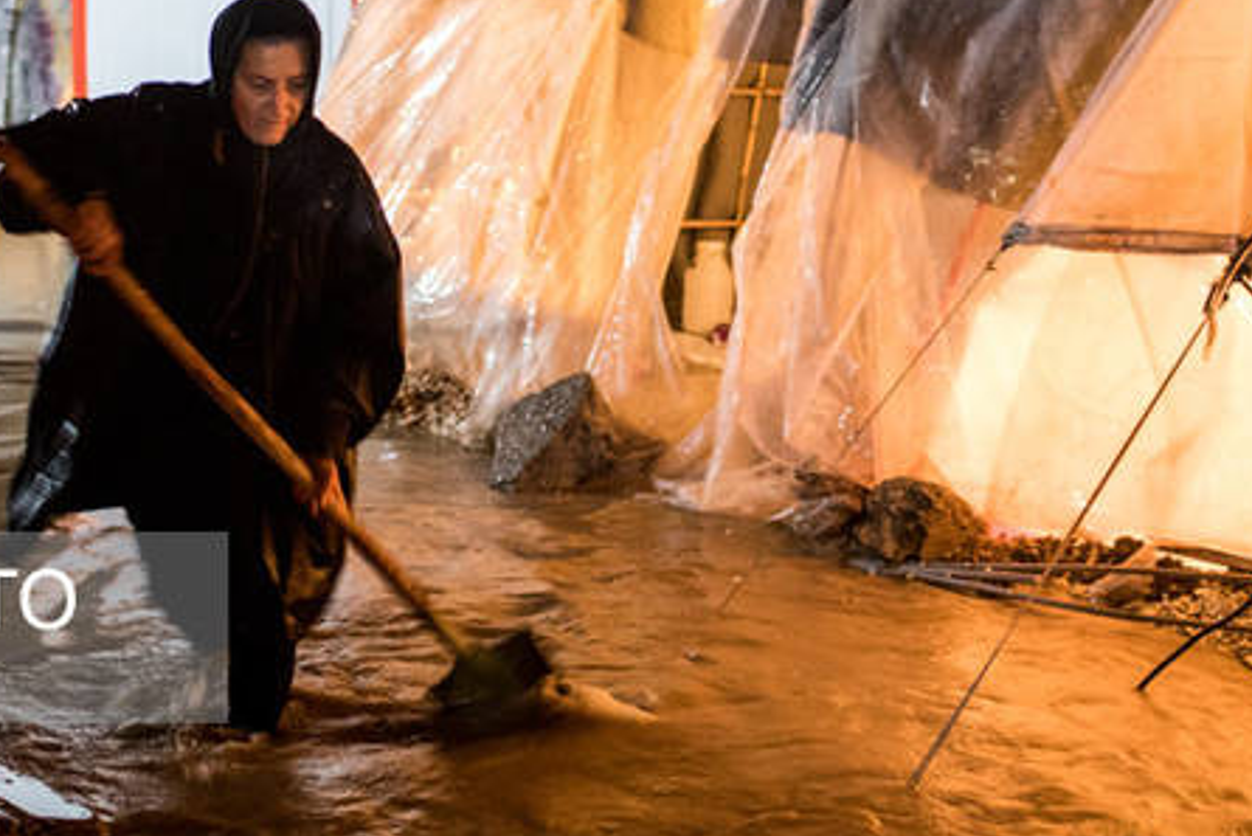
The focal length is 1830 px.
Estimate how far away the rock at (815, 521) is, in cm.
588.3
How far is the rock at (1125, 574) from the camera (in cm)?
539.8
